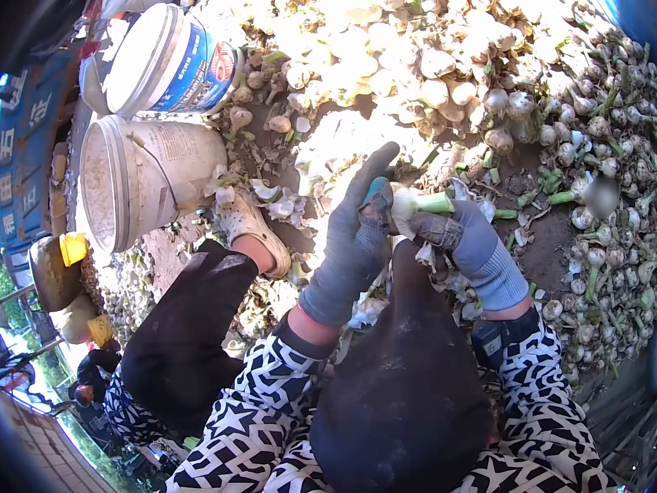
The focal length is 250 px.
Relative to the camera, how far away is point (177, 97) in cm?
43.6

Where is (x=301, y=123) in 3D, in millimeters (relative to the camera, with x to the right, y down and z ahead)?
(-66, -280, 533)

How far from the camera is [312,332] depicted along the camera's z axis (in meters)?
0.250

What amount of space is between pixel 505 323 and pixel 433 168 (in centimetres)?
35.2

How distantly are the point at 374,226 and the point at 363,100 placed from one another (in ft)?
1.292

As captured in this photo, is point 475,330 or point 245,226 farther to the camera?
point 245,226

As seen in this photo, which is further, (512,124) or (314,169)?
(314,169)

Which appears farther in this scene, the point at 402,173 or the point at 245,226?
the point at 245,226

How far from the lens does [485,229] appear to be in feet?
0.706

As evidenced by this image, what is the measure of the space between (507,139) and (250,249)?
0.598 m

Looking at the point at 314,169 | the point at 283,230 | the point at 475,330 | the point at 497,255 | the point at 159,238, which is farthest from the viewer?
the point at 159,238

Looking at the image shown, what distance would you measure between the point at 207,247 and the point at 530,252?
72.8cm

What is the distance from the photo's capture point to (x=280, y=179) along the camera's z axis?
0.604 meters

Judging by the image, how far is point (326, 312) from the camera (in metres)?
0.247

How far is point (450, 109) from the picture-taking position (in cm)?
35.8

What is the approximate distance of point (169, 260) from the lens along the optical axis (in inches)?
34.06

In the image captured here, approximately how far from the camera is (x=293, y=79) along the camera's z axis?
437 millimetres

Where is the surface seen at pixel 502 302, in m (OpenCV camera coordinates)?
(0.195, 0.065, 0.232)

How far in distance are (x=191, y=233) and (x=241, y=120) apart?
0.437m

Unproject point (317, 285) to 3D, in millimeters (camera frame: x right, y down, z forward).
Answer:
(-11, 40, 255)

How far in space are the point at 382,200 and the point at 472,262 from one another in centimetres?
10.7

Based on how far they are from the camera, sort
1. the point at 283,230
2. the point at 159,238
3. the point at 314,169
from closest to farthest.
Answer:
1. the point at 314,169
2. the point at 283,230
3. the point at 159,238

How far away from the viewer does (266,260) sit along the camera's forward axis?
23.42 inches
